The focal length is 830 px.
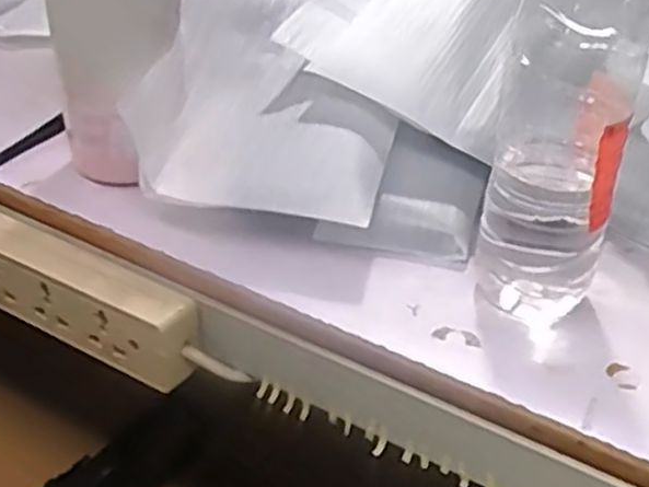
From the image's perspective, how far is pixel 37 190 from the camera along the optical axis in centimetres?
56.2

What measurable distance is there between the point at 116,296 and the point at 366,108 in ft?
0.65

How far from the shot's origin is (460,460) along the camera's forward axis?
0.42 metres

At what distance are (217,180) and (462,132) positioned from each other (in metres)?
0.15

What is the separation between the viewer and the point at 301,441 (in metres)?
0.89

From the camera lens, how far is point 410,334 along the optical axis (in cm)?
43.2

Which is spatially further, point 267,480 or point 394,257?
point 267,480

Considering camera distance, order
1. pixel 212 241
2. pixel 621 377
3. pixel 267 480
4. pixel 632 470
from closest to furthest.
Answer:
pixel 632 470
pixel 621 377
pixel 212 241
pixel 267 480

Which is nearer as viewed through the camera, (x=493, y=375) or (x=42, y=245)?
(x=493, y=375)

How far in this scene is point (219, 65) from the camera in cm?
59.2

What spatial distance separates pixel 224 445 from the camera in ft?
3.00

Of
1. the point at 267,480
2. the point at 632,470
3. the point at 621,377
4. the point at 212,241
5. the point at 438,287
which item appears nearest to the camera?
the point at 632,470

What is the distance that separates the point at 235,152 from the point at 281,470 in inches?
18.59

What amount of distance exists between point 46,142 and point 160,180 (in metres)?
0.15

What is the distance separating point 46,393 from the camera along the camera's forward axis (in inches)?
48.37

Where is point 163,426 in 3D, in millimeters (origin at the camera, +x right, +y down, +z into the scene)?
(-177, 202, 935)

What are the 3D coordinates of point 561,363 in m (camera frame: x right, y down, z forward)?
(0.122, 0.062, 0.418)

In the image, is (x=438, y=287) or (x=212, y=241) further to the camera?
(x=212, y=241)

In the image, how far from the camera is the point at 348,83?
52.9 centimetres

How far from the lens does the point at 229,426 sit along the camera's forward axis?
36.40 inches

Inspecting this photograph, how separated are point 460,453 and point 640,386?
0.10 metres

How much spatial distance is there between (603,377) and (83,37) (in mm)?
363

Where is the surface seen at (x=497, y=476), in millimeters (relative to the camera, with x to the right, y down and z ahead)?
(87, 117, 413)
